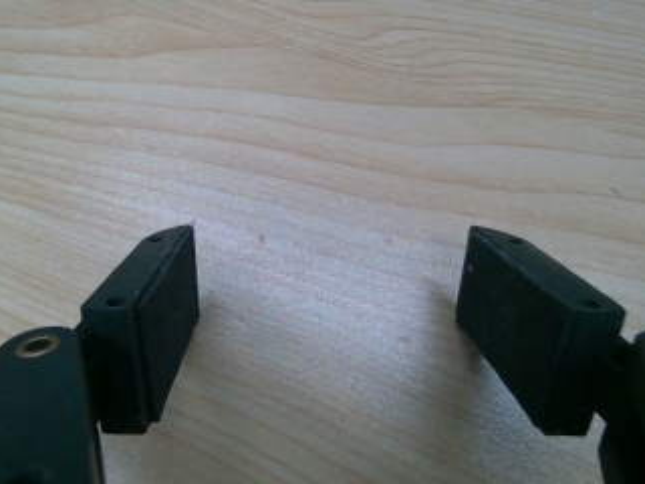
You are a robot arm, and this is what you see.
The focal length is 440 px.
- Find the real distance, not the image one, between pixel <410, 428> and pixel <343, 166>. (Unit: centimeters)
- About 7.1 centimetres.
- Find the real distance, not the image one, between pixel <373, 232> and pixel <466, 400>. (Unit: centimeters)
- About 4.5 centimetres.
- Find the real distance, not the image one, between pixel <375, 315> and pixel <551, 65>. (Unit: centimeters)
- About 11.1 centimetres.
